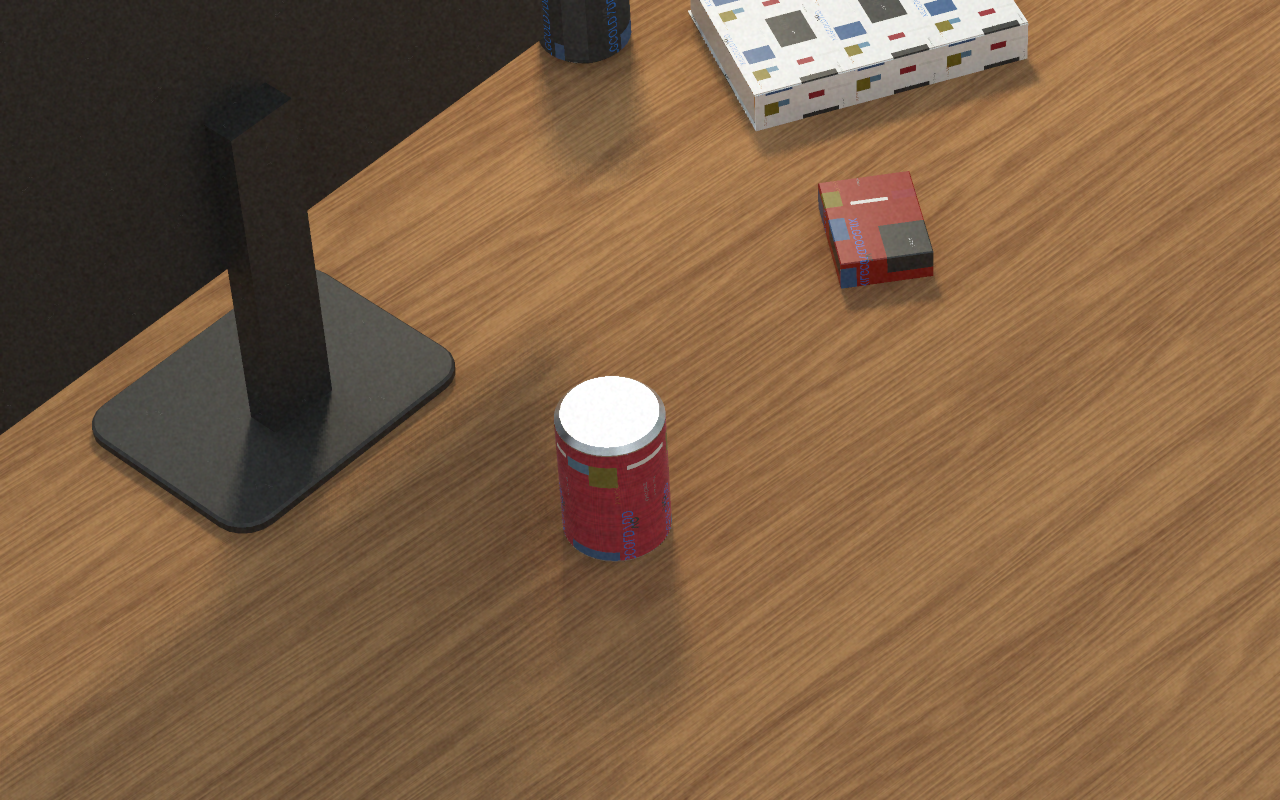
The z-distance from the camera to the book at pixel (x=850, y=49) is 3.11 meters.
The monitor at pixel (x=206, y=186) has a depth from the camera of 2.74 meters.
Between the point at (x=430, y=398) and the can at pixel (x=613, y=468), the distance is 0.23 meters.
